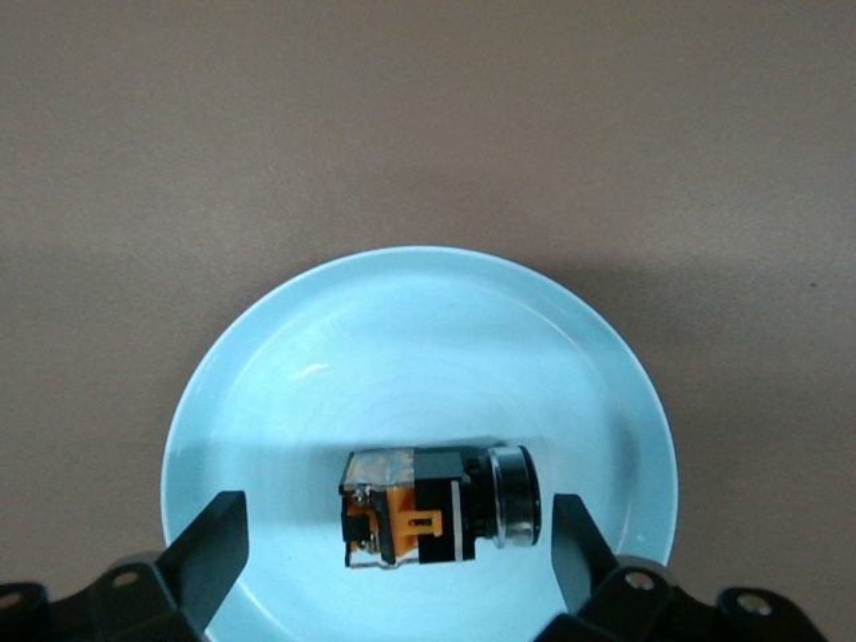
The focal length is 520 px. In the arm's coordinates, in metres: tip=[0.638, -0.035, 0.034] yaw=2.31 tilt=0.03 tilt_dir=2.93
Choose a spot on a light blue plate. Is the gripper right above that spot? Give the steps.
Light blue plate: pixel (399, 347)
Where the gripper would land: (400, 516)
Offset right in the image ≈ 0.000 m
Offset up in the image ≈ 0.053 m
Image right, in the arm's axes = (cos(yaw), sin(yaw)) = (cos(2.31), sin(2.31)) = (-0.674, 0.739)
Image up, in the arm's axes = (-sin(yaw), cos(yaw)) = (-0.739, -0.674)
Move = offset right × image right + offset up × image up = 0.000 × (-0.674, 0.739) + 0.053 × (-0.739, -0.674) = (-0.039, -0.036) m
New position = tip + move = (0.638, -0.035) + (-0.039, -0.036) = (0.599, -0.071) m
Distance to move = √((-0.039)² + (-0.036)²) = 0.053 m
Lined up (within 0.02 m)? 0.053 ≥ 0.02, so no
